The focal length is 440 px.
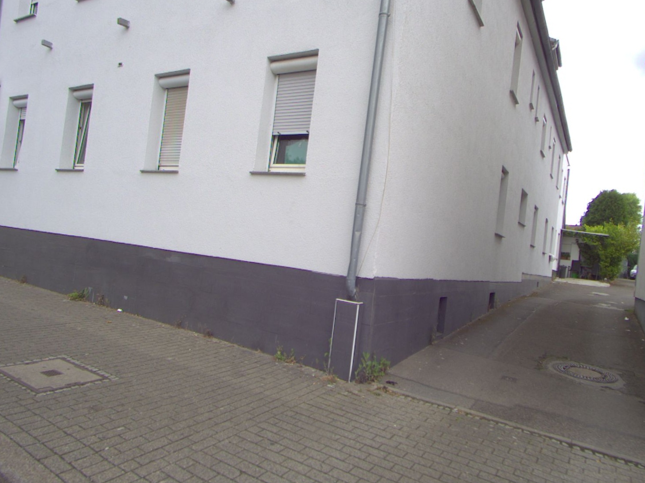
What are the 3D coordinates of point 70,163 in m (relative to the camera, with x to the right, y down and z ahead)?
(-4.51, -1.34, 8.27)

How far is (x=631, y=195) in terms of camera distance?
1173 inches

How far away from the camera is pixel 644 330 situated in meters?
8.18

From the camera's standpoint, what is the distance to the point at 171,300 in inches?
245

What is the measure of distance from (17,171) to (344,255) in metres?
7.52

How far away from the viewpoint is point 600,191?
2849cm

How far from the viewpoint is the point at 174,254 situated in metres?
6.27

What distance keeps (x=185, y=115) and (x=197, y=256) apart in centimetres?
198

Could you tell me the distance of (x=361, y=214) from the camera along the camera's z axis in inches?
179

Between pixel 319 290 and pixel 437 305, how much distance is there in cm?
212

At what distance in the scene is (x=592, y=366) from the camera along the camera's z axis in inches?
228

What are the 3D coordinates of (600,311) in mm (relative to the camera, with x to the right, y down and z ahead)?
(7403, 1789, 11094)

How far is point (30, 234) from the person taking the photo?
8.45 meters

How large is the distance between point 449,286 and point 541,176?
9335mm

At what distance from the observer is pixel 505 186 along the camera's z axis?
9781 millimetres

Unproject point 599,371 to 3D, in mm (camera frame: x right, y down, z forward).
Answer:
(3731, 1687, 5601)

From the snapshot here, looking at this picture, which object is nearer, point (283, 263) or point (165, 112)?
point (283, 263)

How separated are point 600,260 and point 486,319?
19298 mm

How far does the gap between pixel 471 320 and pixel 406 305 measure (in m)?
3.20

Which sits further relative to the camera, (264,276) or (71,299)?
(71,299)

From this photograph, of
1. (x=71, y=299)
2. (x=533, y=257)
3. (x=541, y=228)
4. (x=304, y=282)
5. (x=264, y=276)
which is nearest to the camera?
(x=304, y=282)

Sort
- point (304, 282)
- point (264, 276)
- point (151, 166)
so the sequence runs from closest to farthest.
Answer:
point (304, 282) → point (264, 276) → point (151, 166)
